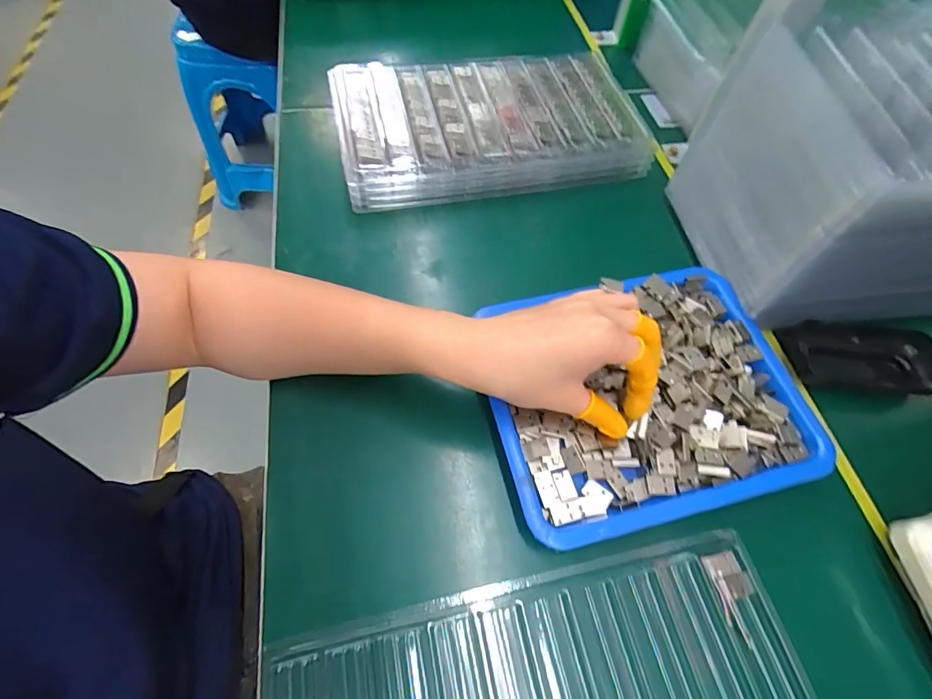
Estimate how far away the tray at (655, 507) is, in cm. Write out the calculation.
Edge pixels: (500, 442), (783, 364)
Physical span ≈ 20.7 cm
Span in pixels = √((783 - 500)² + (442 - 364)²) = 294 px
Focal length ≈ 450 px
Depth = focal length · physical span / span in pixels = 450 · 20.7 / 294 = 31.7 cm
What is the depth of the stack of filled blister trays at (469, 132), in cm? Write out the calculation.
Edge pixels: (338, 140), (633, 104)
Physical span ≈ 30.0 cm
Span in pixels = √((633 - 338)² + (140 - 104)²) = 297 px
Depth = focal length · physical span / span in pixels = 450 · 30.0 / 297 = 45.5 cm
